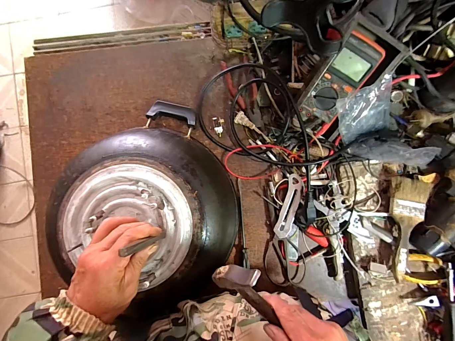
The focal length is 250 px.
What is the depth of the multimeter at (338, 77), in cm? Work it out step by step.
Opposite edges: (371, 40), (304, 119)
Physical size across the line of sight ≈ 19.3 cm
Size in the image = √((371 − 304)² + (119 − 40)²) = 104 px
Distance = focal length × physical size / size in the image = 250 × 19.3 / 104 = 46.4 cm
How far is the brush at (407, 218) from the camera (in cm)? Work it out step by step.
Opposite edges: (422, 181), (396, 280)
Physical size across the line of sight ≈ 20.1 cm
Size in the image = √((422 − 396)² + (280 − 181)²) = 102 px
Distance = focal length × physical size / size in the image = 250 × 20.1 / 102 = 49.3 cm
